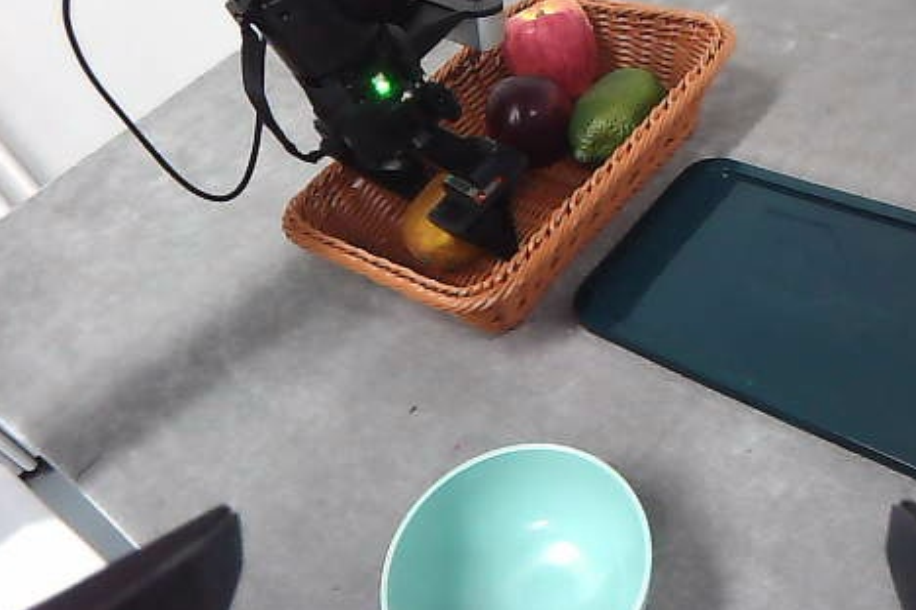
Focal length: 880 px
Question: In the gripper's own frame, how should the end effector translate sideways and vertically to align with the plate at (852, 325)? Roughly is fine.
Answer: right by 6 inches / down by 4 inches

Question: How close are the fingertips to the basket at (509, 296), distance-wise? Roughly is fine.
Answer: 15 inches

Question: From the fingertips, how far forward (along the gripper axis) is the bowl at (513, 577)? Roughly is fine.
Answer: 10 inches

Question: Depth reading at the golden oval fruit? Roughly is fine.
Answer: 21 inches

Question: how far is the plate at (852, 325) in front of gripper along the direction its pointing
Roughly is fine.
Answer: 14 inches

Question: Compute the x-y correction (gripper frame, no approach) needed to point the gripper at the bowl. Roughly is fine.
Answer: left by 1 inch; down by 8 inches

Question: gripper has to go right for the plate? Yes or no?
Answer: yes

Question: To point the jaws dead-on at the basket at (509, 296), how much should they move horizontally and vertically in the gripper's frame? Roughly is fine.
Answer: left by 1 inch / down by 4 inches

